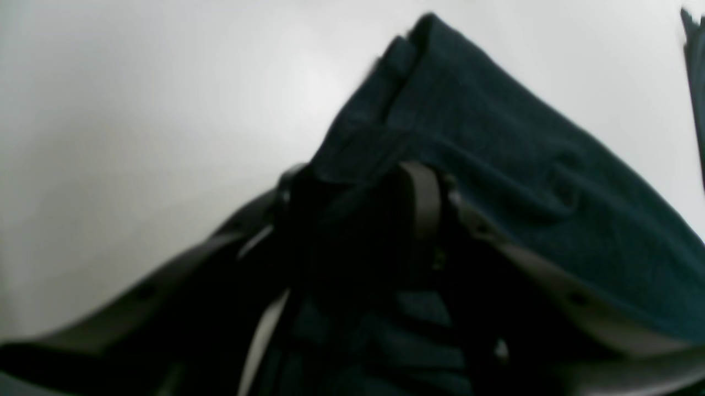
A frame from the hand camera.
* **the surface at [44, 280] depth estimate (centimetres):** 8.6
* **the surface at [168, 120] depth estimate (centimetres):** 9.9
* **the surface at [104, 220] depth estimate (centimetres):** 9.2
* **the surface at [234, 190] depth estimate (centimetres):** 10.6
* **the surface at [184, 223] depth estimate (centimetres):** 10.0
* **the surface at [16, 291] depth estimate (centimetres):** 8.4
